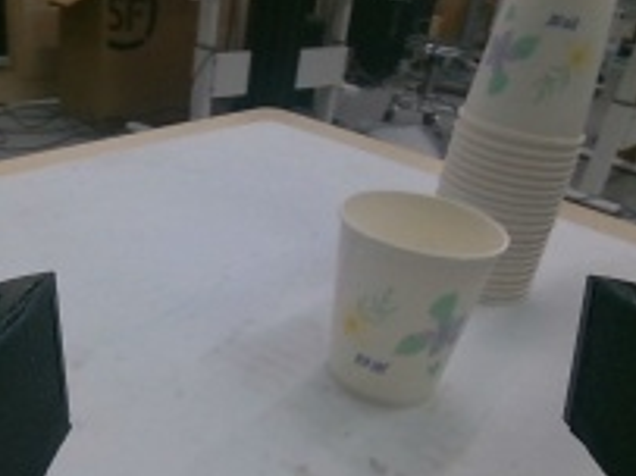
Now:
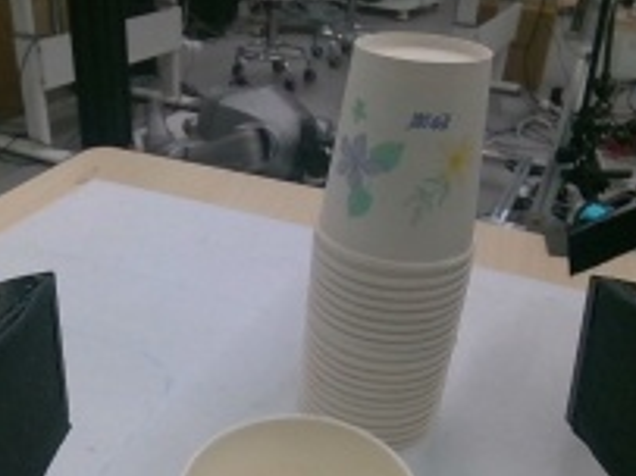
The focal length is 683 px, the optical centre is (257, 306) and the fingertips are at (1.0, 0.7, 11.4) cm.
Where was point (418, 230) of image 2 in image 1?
[539, 108]
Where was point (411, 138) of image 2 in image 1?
[546, 33]
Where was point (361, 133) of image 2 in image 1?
[508, 29]
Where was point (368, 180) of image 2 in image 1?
[507, 66]
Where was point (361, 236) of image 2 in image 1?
[495, 110]
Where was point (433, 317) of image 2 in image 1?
[544, 187]
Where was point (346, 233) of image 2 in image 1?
[483, 107]
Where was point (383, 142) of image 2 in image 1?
[524, 35]
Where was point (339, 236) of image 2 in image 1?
[478, 111]
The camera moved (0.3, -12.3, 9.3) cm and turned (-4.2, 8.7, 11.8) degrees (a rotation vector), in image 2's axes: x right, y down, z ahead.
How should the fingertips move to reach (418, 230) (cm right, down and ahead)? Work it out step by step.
In image 1: (539, 108)
Lens distortion: small
Without the rotation = (539, 108) rotated by (4.2, -8.7, -11.8) degrees = (381, 20)
Disparity in y = 20 - 230 = -210 px
Pixels from centre = 20 - 306 = -286 px
Depth = (focal length * move down - pixels from centre * move ahead) / disparity = (683 * (-12.3) - (-286) * 9.3) / (-210) = (-8400.9 - (-2659.8)) / (-210) = -5741.1 / (-210) = 27.3 cm
Right of the camera = (x - centre x) * depth / focal length = (418 - 257) * 27.3 / 683 = 6.4 cm
Down from the camera = (y - centre y) * depth / focal length = (230 - 306) * 27.3 / 683 = -3.0 cm
From the fingertips = (right, down, depth) - fingertips = (6.4, -3.0, 27.3) - (1.0, 0.7, 11.4) = (5.4, -3.7, 15.9) cm
Between the fingers? no
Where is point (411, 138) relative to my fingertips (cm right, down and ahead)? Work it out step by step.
In image 1: (546, 33)
Lens distortion: small
Without the rotation = (546, 33) rotated by (4.2, -8.7, -11.8) degrees = (374, -56)
Disparity in y = -56 - 138 = -194 px
Pixels from centre = -56 - 306 = -362 px
Depth = (focal length * move down - pixels from centre * move ahead) / disparity = (683 * (-12.3) - (-362) * 9.3) / (-194) = (-8400.9 - (-3366.6)) / (-194) = -5034.3 / (-194) = 25.9 cm
Right of the camera = (x - centre x) * depth / focal length = (411 - 257) * 25.9 / 683 = 5.8 cm
Down from the camera = (y - centre y) * depth / focal length = (138 - 306) * 25.9 / 683 = -6.4 cm
From the fingertips = (right, down, depth) - fingertips = (5.8, -6.4, 25.9) - (1.0, 0.7, 11.4) = (4.8, -7.1, 14.5) cm
Between the fingers? no
